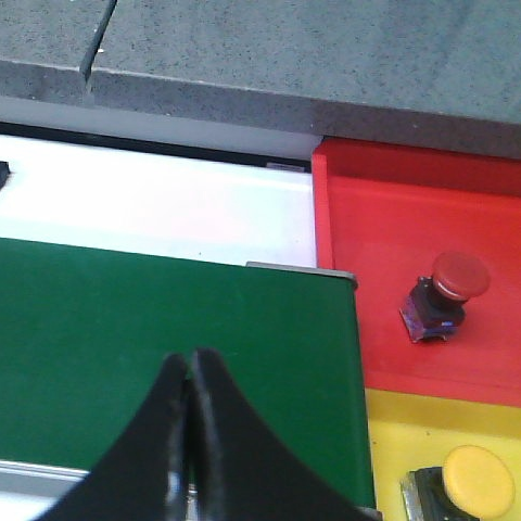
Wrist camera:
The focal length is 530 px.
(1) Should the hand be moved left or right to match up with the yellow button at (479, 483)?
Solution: From what I can see, right.
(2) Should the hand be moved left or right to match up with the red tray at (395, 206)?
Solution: From what I can see, right.
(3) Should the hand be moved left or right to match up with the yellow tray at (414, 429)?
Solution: From what I can see, right.
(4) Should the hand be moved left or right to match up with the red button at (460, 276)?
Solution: From what I can see, right.
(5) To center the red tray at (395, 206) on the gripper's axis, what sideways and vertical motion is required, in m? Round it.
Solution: Move 0.19 m right and 0.07 m down.
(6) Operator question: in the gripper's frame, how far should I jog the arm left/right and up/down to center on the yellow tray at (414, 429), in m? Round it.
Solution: Shift 0.16 m right and 0.18 m down.
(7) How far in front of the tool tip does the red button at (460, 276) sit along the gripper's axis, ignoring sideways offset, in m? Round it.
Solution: Something like 0.24 m.
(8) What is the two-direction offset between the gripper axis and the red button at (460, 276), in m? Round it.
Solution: Shift 0.18 m right and 0.08 m down.
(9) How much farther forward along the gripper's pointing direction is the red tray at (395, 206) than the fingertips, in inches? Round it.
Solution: 16 in ahead.
